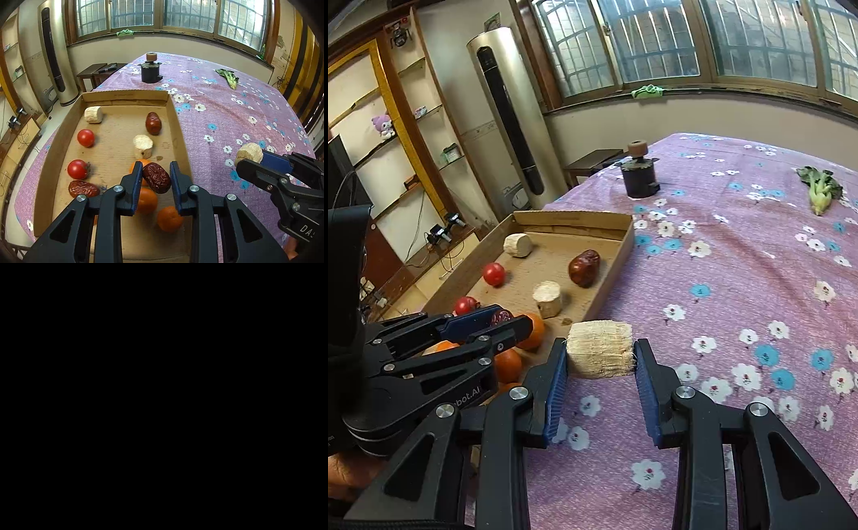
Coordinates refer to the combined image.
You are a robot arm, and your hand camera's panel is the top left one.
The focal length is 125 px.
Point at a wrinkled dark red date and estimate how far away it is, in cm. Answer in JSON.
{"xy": [156, 177], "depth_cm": 10.5}
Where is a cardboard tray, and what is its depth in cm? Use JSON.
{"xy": [125, 96], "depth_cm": 26.2}
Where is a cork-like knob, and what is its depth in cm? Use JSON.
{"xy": [151, 57], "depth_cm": 32.2}
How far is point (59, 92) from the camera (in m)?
1.372
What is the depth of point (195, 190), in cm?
7.6
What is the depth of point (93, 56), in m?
1.314
